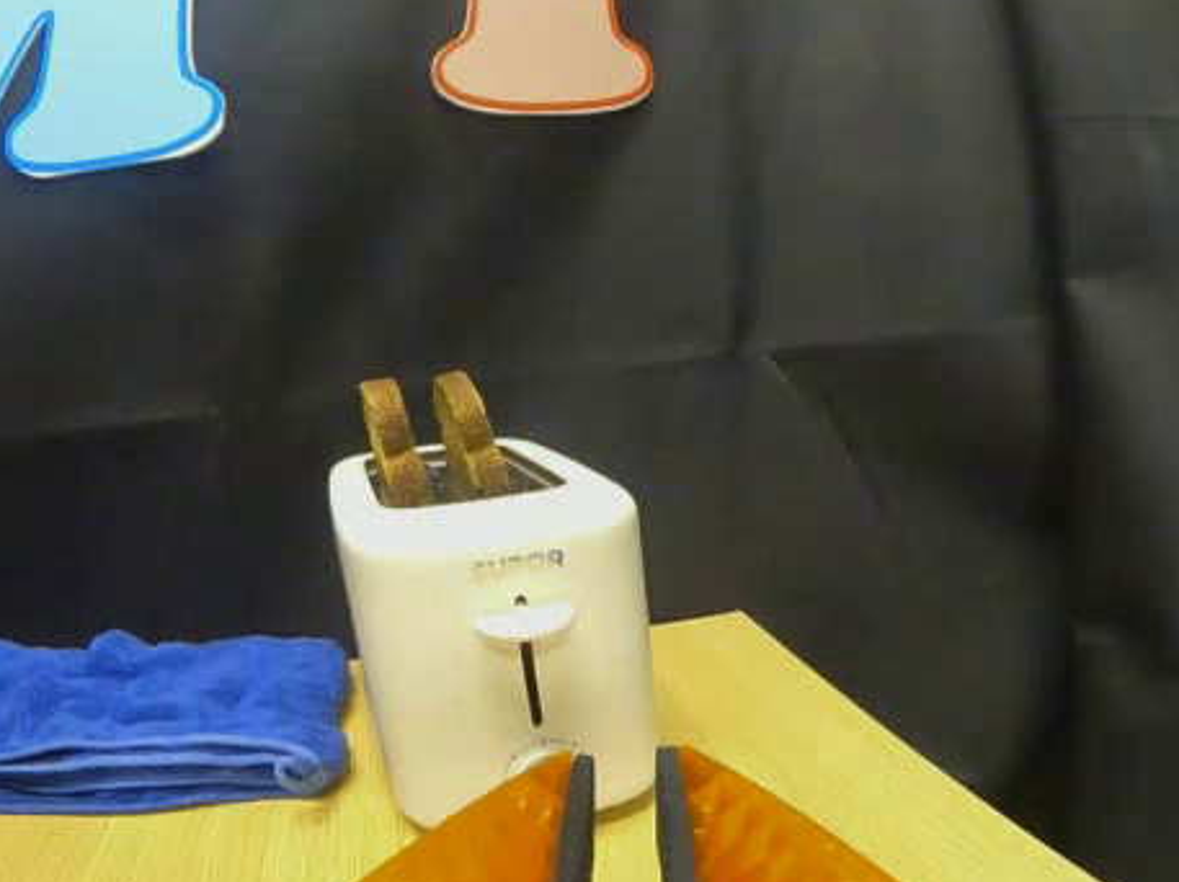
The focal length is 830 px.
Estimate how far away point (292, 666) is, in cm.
44.4
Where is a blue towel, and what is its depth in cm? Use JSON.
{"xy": [125, 725], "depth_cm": 34.2}
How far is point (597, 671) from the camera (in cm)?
31.6
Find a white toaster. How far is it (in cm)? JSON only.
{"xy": [491, 578], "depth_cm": 29.7}
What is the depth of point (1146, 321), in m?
0.403
